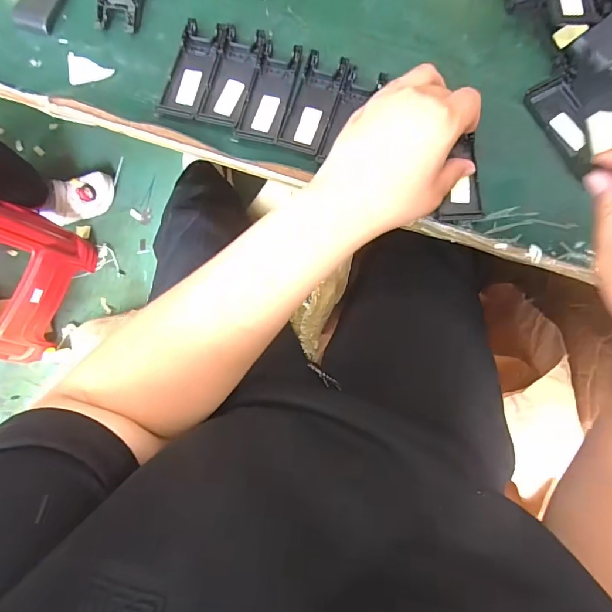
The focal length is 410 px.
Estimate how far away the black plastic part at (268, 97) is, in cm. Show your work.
Opposite edges: (295, 45), (262, 142)
Physical span ≈ 9.4 cm
Span in the image = sqrt((295 - 262)^2 + (142 - 45)^2) = 102 px
Depth = focal length * physical span / span in the image = 410 * 9.4 / 102 = 37.8 cm
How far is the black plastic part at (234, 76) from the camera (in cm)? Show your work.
Opposite edges: (257, 30), (224, 126)
Physical span ≈ 9.4 cm
Span in the image = sqrt((257 - 224)^2 + (126 - 30)^2) = 102 px
Depth = focal length * physical span / span in the image = 410 * 9.4 / 102 = 37.8 cm
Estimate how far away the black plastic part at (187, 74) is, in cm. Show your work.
Opposite edges: (218, 24), (186, 118)
Physical span ≈ 9.3 cm
Span in the image = sqrt((218 - 186)^2 + (118 - 24)^2) = 99 px
Depth = focal length * physical span / span in the image = 410 * 9.3 / 99 = 38.5 cm
